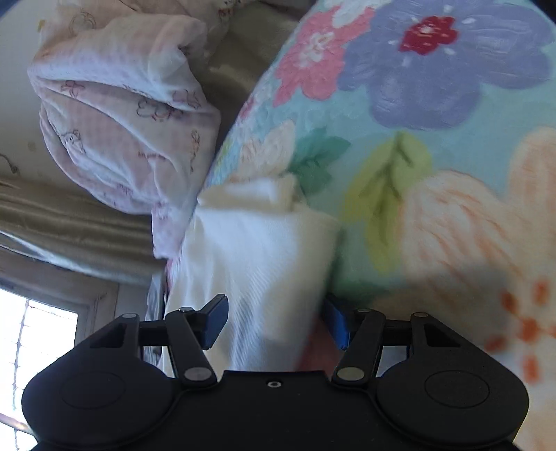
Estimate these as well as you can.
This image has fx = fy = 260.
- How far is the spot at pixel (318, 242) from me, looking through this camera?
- 12.4 cm
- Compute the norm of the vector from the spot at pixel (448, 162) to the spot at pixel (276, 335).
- 11.6 cm
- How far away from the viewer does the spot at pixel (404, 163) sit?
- 11.3 cm
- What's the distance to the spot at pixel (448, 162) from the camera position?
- 9.1 cm
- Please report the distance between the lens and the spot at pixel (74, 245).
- 87.1 cm
